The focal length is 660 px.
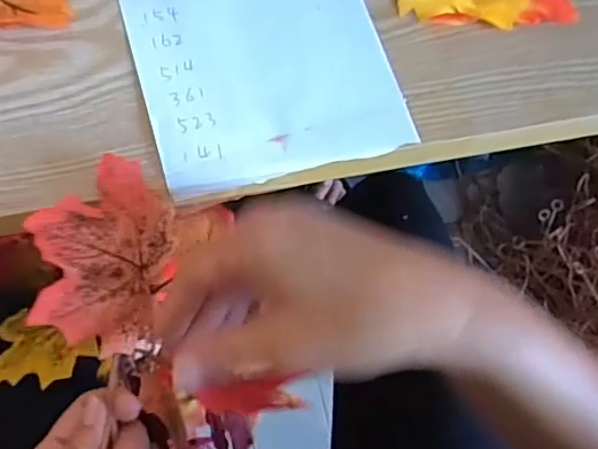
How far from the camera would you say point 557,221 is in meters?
1.058

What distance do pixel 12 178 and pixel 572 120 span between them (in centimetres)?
30.8

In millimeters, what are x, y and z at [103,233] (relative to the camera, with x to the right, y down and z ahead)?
(-96, 4, 314)

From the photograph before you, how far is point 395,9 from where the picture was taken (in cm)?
38.9

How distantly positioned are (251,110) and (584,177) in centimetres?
84.9

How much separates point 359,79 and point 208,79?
0.085 m

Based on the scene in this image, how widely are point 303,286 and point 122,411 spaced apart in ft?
0.376

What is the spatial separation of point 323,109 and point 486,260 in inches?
30.48

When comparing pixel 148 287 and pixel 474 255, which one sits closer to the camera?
pixel 148 287

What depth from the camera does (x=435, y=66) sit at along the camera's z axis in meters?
0.380

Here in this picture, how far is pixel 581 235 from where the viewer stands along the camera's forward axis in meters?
1.057

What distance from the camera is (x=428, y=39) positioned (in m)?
0.383

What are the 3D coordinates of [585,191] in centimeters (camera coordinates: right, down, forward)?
(43.6, -5.5, 106.8)

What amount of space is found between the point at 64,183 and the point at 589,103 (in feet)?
0.953

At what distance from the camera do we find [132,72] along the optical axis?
354 mm

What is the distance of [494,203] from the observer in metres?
1.211

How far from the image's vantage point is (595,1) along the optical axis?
406 millimetres

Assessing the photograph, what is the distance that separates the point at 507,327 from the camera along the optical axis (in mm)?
264

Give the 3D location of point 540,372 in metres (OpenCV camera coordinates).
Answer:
(0.092, 0.056, 0.272)

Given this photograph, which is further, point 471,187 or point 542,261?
point 471,187

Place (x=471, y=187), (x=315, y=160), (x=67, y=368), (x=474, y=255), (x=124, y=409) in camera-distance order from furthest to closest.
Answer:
(x=471, y=187) → (x=474, y=255) → (x=67, y=368) → (x=315, y=160) → (x=124, y=409)

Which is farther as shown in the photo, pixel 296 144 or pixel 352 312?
pixel 296 144

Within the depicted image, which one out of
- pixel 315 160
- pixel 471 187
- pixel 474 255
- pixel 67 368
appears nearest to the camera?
pixel 315 160
